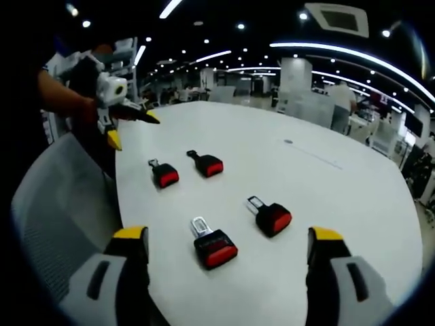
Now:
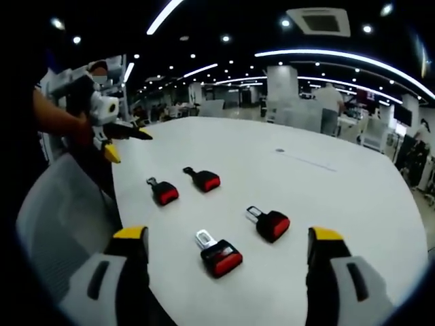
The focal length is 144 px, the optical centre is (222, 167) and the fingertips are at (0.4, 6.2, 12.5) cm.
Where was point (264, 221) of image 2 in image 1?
[264, 214]
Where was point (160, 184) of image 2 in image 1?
[161, 166]
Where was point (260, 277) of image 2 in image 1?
[254, 273]
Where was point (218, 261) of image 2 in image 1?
[212, 253]
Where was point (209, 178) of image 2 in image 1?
[211, 163]
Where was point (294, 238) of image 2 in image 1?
[294, 234]
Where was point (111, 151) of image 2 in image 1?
[114, 140]
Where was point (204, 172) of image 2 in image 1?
[207, 156]
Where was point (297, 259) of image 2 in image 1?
[295, 257]
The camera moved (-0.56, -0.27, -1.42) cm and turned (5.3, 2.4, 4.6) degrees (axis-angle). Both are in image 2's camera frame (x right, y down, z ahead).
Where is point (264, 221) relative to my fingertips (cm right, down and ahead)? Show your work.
Match in image 1: (264, 214)
Lens distortion: small
With the camera's turn undone = (264, 214) rotated by (-5.3, -2.4, -4.6) degrees = (263, 225)
Shift in y = 225 - 221 = 4 px, too small to triangulate
Depth ~ 22.4 cm
Right of the camera ~ 7.0 cm
Down from the camera ~ 9.3 cm
From the fingertips = (right, down, depth) - fingertips = (7.0, 9.3, 22.4) - (0.4, 6.2, 12.5) = (6.6, 3.1, 9.9) cm
Between the fingers? no
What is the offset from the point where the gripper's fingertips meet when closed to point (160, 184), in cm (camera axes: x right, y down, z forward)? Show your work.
Match in image 1: (161, 166)
Lens distortion: small
With the camera's turn undone = (161, 166) rotated by (-5.3, -2.4, -4.6) degrees = (154, 185)
Shift in x = 154 - 160 = -6 px, too small to triangulate
Depth ~ 33.9 cm
Right of the camera ~ -15.8 cm
Down from the camera ~ 4.4 cm
From the fingertips = (right, down, depth) - fingertips = (-15.8, 4.4, 33.9) - (0.4, 6.2, 12.5) = (-16.2, -1.8, 21.4) cm
Between the fingers? no
